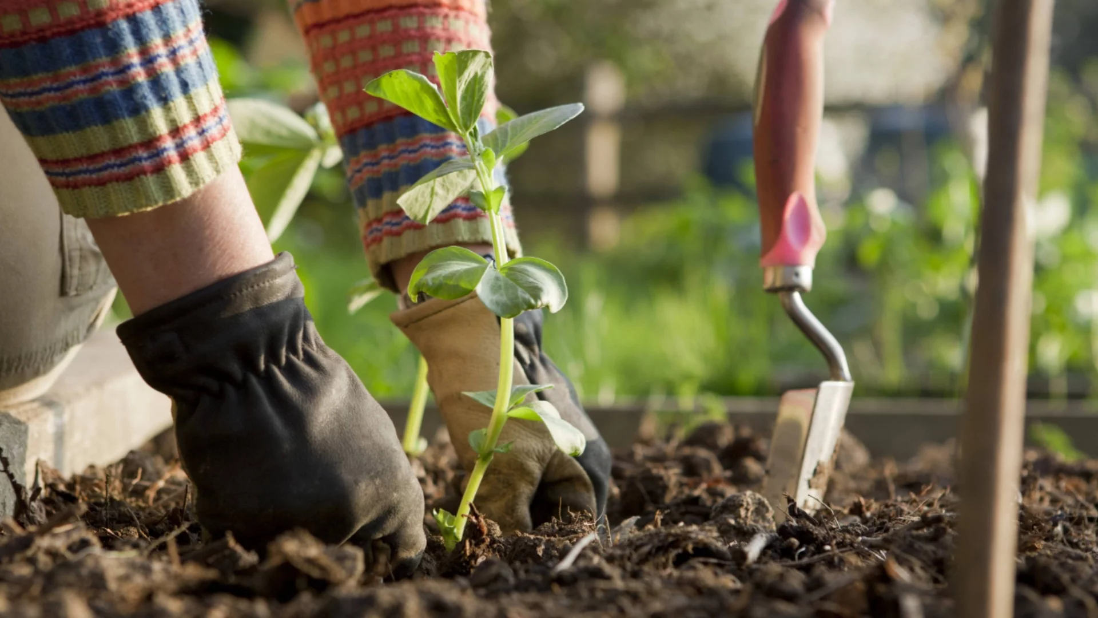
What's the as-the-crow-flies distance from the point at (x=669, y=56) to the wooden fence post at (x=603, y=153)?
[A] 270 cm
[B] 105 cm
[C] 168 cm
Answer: [B]
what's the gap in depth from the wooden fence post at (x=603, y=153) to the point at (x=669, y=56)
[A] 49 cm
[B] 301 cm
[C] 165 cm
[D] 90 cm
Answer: [D]
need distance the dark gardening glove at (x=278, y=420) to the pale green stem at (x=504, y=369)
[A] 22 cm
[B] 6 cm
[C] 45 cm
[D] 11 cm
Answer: [D]
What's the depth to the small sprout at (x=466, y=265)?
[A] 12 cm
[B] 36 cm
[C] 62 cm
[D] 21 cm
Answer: [C]
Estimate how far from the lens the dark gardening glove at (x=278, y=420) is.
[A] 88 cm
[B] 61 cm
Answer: [B]
